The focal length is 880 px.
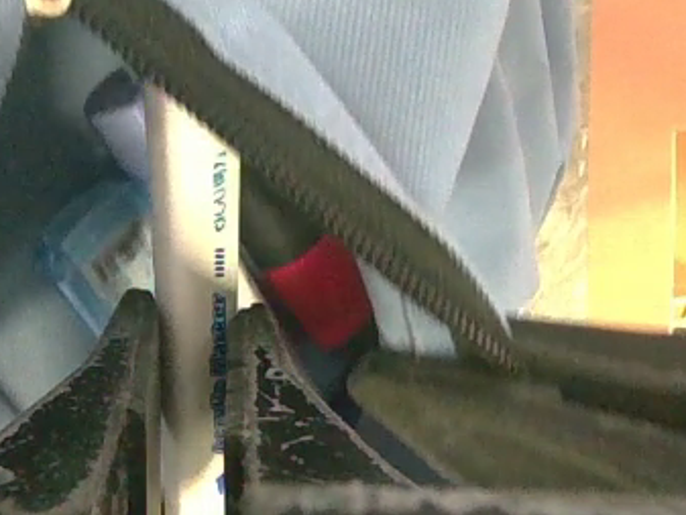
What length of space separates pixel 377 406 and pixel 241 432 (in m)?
0.05

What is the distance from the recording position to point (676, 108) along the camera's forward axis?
409 millimetres

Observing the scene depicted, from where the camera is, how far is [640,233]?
430 millimetres

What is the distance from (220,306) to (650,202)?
342 millimetres

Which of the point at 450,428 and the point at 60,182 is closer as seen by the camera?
the point at 450,428

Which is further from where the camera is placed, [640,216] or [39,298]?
[640,216]

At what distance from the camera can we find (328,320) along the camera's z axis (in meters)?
0.20

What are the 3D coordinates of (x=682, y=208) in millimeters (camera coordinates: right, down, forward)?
(158, -24, 432)

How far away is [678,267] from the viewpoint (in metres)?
0.44

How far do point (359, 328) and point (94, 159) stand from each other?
0.07 m

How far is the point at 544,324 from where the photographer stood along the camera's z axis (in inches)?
5.23

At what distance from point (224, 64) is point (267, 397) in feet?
0.13

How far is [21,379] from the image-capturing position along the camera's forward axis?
172mm

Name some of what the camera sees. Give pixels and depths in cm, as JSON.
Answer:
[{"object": "pen", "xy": [190, 202], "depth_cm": 11.5}]

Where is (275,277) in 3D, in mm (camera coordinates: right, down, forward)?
(-15, 4, 193)

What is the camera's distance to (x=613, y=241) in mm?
440

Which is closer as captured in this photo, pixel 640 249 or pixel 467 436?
pixel 467 436

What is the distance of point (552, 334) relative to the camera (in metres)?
0.13
